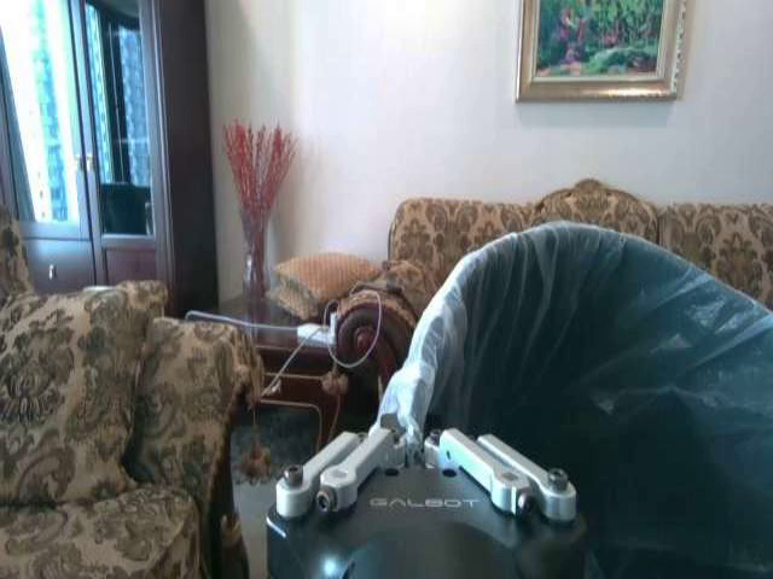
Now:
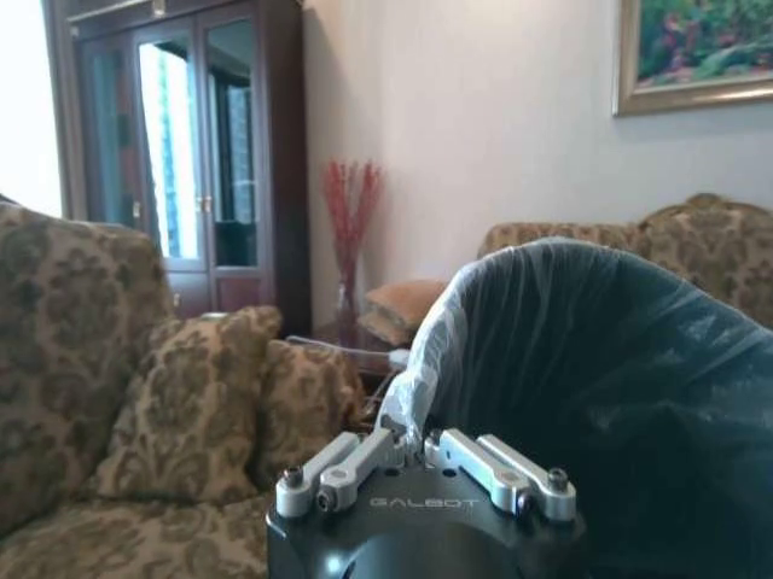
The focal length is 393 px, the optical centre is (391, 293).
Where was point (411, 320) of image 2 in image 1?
[320, 294]
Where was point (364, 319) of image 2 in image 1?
[273, 292]
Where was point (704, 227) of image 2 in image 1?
[588, 210]
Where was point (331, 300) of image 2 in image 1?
[238, 273]
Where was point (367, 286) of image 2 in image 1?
[277, 258]
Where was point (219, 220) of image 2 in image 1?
[108, 181]
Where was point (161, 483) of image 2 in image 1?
[9, 486]
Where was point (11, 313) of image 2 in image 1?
out of view
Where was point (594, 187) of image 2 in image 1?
[498, 167]
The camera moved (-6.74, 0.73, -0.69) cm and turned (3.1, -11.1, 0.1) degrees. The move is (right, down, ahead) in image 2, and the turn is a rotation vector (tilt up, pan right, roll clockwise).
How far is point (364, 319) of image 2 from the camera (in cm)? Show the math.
Match in image 1: (273, 292)
Lens distortion: small
Without the rotation = (273, 292) rotated by (-3.1, 11.1, -0.1) degrees = (352, 313)
Parallax in x = 352 - 364 = -12 px
Pixels from centre = 352 - 391 = -39 px
Depth = (focal length × move right - pixels from centre × move ahead) / parallax = (393 × (-6.74) - (-39) × (-0.69)) / (-12) = (-2648.82 - 26.91) / (-12) = -2675.73 / (-12) = 223.0 cm
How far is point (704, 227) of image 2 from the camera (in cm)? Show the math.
Match in image 1: (588, 210)
Lens distortion: small, but non-square pixels can throw off triangulation
Depth ≈ 171.2 cm
